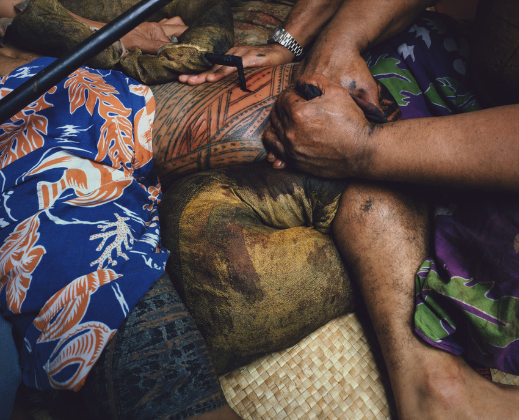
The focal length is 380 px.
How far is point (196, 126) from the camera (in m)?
0.49
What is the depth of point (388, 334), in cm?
43.1
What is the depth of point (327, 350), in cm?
48.4
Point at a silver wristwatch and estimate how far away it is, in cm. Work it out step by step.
Pixel: (286, 41)
Endpoints: (273, 32), (302, 54)
Span in pixels = √((302 − 273)² + (54 − 32)²) = 36 px
Actual span ≈ 6.0 cm
Depth = focal length × actual span / span in pixels = 380 × 6.0 / 36 = 63.3 cm
